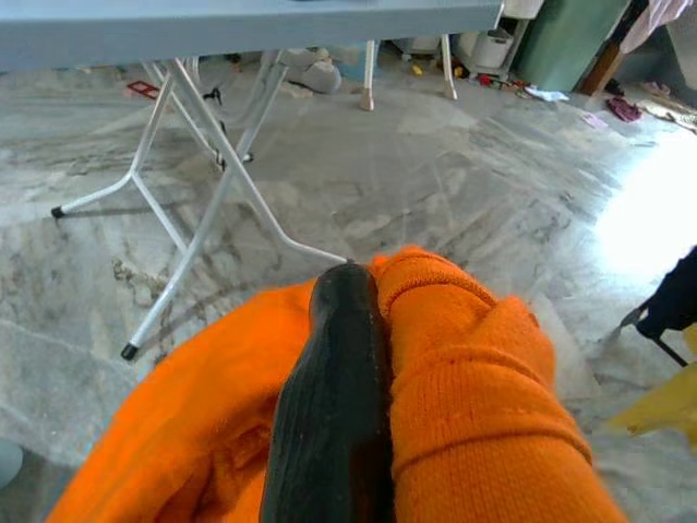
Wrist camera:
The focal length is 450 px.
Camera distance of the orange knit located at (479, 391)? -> About 59 millimetres.
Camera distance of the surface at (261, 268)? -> About 1214 millimetres.
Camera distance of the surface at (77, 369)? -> About 940 millimetres.
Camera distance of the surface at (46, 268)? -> About 1084 millimetres.
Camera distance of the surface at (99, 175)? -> About 1329 millimetres.
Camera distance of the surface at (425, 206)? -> About 1505 millimetres.
